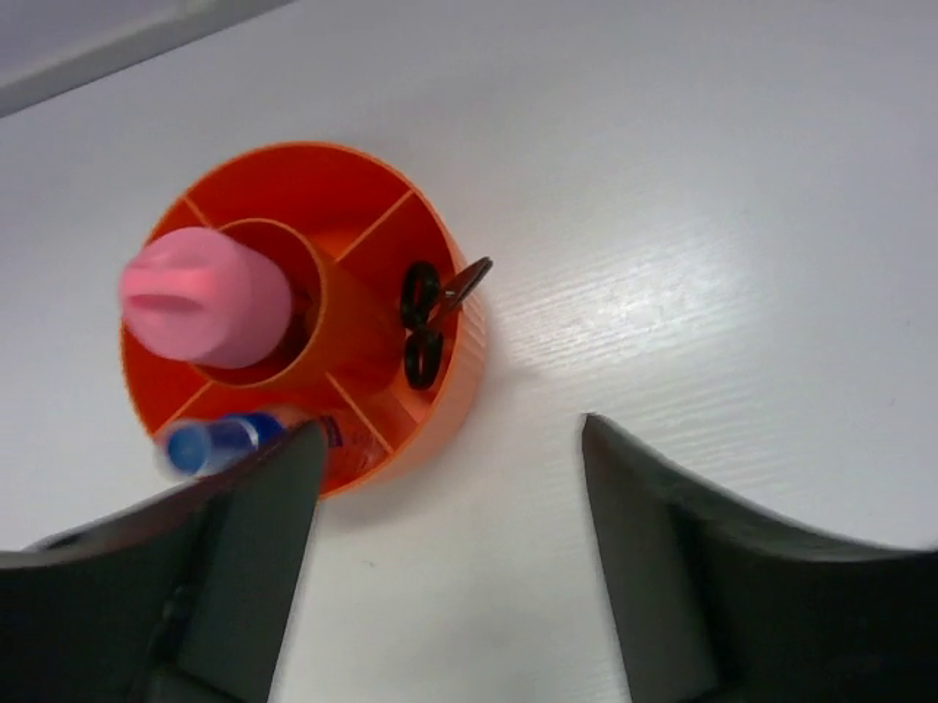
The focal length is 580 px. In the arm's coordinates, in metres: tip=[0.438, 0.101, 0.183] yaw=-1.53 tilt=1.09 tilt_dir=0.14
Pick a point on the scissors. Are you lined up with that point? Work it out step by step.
Scissors: pixel (425, 296)
Going straight down, the gripper lands at: (522, 453)
Offset right in the picture ≈ -0.025 m
Offset up in the picture ≈ 0.057 m
Picture right, in the arm's axes = (cos(yaw), sin(yaw)) = (cos(-1.53), sin(-1.53)) = (0.041, -0.999)
Picture up, in the arm's axes = (-sin(yaw), cos(yaw)) = (0.999, 0.041)
Move = offset right × picture right + offset up × picture up = -0.025 × (0.041, -0.999) + 0.057 × (0.999, 0.041) = (0.056, 0.027) m
Target = tip + move = (0.438, 0.101) + (0.056, 0.027) = (0.494, 0.128) m
Length of the move = √(0.056² + 0.027²) = 0.062 m
Lined up (within 0.02 m)? 0.062 ≥ 0.02, so no
